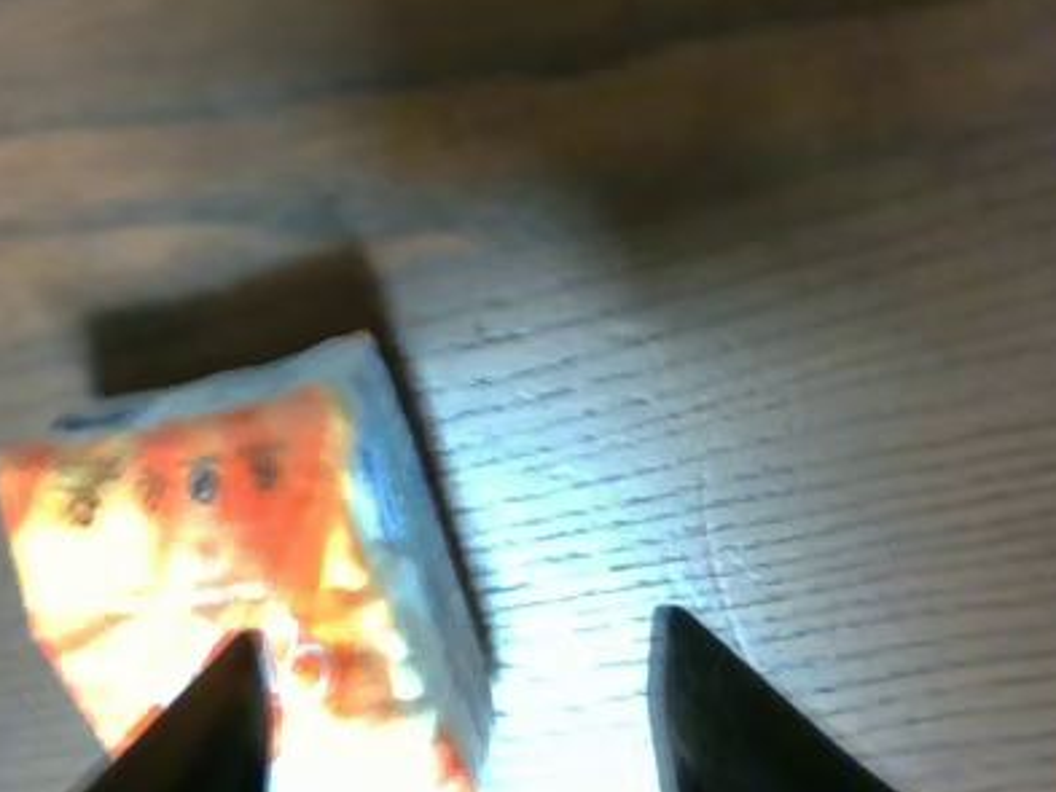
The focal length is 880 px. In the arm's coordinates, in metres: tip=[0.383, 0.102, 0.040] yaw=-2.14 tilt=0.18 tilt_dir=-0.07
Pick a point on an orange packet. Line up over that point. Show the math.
Orange packet: at (235, 543)
Going straight down, the gripper lands at: (468, 512)
Error right in the image: about -0.028 m
Error up in the image: about 0.008 m, ignoring height (the point only appears below the landing spot because of the viewpoint)
Image right, in the arm's axes = (cos(yaw), sin(yaw)) = (cos(-2.14), sin(-2.14)) = (-0.539, -0.842)
Image up, in the arm's axes = (-sin(yaw), cos(yaw)) = (0.842, -0.539)
Move = error right * image right + error up * image up = -0.028 * (-0.539, -0.842) + 0.008 * (0.842, -0.539) = (0.022, 0.019) m
Target = tip + move = (0.383, 0.102) + (0.022, 0.019) = (0.405, 0.121) m
Length of the move = sqrt(0.022^2 + 0.019^2) = 0.029 m
Lined up already (within 0.02 m)? 0.029 >= 0.02, so no
